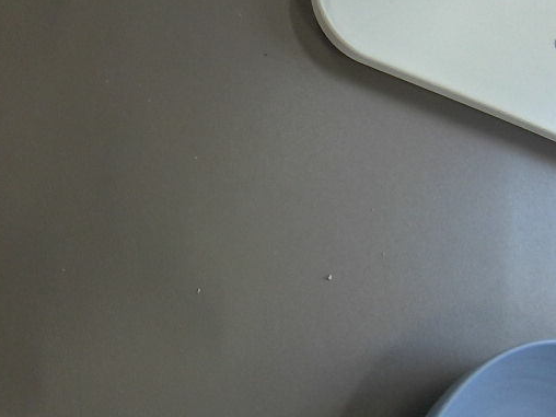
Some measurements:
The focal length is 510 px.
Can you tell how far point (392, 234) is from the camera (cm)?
It's about 27.5 centimetres away.
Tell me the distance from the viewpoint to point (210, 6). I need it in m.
The depth is 0.257 metres.
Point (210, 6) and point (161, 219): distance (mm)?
Somewhere around 112 millimetres.
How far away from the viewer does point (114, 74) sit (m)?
Point (114, 74) sits about 0.229 metres away.
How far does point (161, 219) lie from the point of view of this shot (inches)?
Close to 8.8 inches.
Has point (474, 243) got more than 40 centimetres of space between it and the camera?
no
